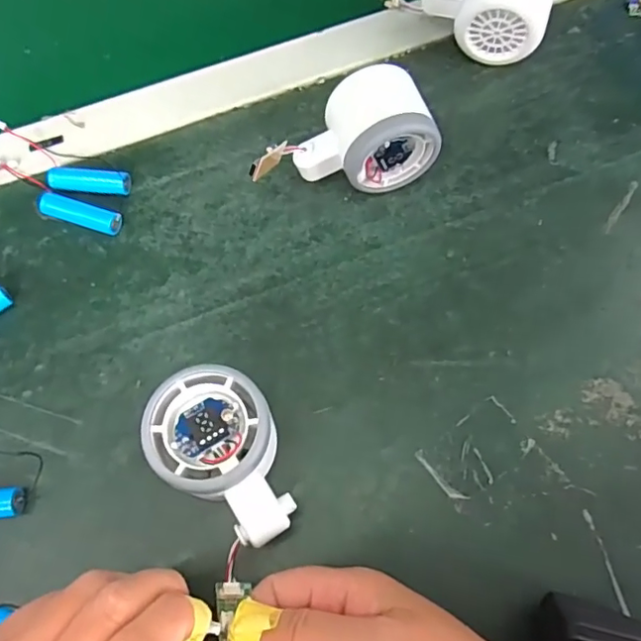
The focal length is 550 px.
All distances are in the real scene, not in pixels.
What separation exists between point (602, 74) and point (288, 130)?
0.734 feet

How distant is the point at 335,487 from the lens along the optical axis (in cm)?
29.6

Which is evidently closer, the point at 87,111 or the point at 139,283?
the point at 139,283

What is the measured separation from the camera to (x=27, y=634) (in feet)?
0.634

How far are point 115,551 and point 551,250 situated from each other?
30.0cm

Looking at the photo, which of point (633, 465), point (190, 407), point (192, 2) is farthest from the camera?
point (192, 2)

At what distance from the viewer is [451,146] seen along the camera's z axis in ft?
1.221

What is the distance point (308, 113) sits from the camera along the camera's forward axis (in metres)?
0.387

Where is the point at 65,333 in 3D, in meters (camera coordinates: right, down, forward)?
(-0.151, 0.008, 0.325)

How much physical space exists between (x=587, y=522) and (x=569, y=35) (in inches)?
13.20

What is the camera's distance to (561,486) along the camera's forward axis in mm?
291

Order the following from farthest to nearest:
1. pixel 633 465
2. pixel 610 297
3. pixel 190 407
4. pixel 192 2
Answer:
pixel 192 2
pixel 610 297
pixel 633 465
pixel 190 407

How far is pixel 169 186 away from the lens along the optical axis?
36.3cm

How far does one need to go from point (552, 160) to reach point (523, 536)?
0.235 metres

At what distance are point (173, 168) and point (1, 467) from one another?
0.683 ft

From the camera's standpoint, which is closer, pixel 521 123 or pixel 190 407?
pixel 190 407

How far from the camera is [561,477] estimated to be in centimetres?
29.3

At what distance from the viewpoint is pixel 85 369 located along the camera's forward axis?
1.042 feet

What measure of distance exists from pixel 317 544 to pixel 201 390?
10.1 cm

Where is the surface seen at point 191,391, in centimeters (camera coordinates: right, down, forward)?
(-6.2, 3.4, 26.4)

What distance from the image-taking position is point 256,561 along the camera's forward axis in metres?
0.281

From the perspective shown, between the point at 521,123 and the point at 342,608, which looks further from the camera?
the point at 521,123

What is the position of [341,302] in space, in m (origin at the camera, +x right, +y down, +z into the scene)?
(0.012, -0.011, 0.333)
